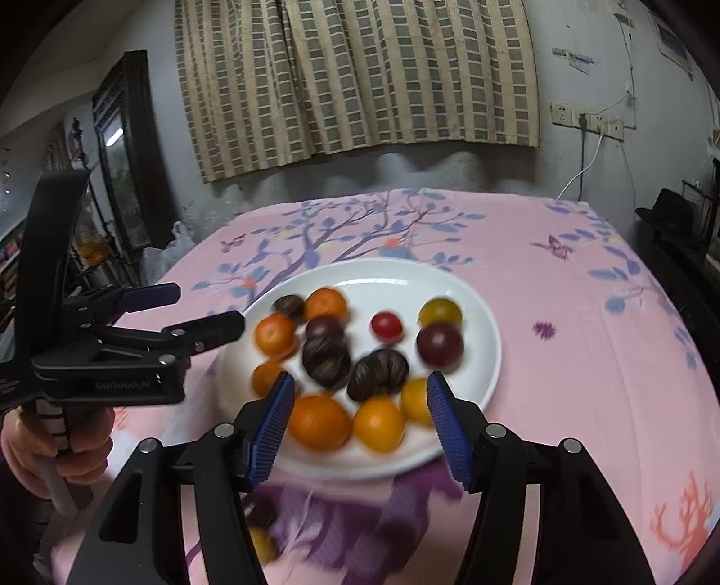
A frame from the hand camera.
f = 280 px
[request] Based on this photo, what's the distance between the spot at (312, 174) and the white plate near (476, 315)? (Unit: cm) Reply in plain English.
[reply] The straight-line distance between the spot at (312, 174) and the white plate near (476, 315) is 101.1 centimetres.
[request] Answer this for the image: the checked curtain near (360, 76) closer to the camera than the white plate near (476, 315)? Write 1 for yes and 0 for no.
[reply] 0
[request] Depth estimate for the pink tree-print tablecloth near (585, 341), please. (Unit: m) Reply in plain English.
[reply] Measured from the camera, the pink tree-print tablecloth near (585, 341) is 0.204 metres away.
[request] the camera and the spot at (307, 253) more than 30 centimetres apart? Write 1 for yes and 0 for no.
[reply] 1
